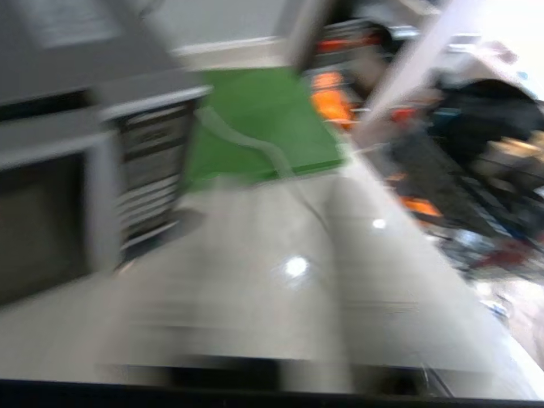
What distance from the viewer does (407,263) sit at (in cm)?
70.0

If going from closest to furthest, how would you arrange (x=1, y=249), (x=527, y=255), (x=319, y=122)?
(x=1, y=249), (x=319, y=122), (x=527, y=255)

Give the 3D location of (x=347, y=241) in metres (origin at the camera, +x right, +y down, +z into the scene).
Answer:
(0.135, 0.069, 0.681)

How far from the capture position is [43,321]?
43.1 cm

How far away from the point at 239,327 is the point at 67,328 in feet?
0.748

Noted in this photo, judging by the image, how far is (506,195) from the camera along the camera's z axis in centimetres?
108.0

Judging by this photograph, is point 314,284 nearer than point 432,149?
Yes

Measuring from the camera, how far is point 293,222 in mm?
665

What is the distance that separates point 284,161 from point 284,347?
1.139 ft

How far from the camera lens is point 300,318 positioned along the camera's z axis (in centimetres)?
56.1

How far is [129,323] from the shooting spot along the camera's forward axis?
467 millimetres

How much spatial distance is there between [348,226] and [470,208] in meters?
0.612

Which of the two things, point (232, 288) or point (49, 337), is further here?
point (232, 288)

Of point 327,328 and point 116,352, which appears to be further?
point 327,328

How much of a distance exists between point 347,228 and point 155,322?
0.387m

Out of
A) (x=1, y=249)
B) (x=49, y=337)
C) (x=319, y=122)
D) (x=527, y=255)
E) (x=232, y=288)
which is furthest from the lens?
(x=527, y=255)

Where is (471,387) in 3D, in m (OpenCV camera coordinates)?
(0.313, 0.290, 0.596)

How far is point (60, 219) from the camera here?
1.081 ft

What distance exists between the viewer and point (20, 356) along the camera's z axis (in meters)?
0.401

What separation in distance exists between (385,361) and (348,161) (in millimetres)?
414

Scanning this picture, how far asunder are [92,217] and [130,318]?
0.660ft

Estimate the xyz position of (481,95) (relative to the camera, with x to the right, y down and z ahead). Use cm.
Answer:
(62.4, -32.5, 114.4)

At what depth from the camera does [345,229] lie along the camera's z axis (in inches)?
27.38
